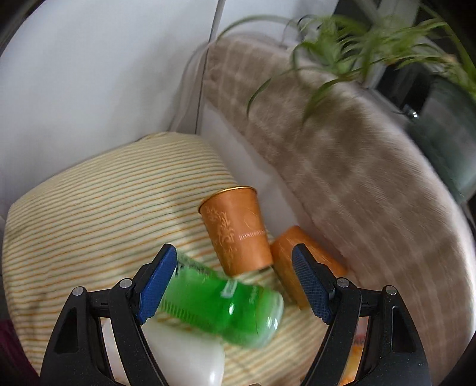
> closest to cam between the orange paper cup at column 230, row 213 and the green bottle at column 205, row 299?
The green bottle
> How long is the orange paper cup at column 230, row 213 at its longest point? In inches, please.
Approximately 3.3 in
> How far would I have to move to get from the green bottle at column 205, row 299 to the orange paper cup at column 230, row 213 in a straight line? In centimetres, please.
Approximately 8.5 cm
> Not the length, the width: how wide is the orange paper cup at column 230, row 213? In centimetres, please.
Approximately 5.6 cm
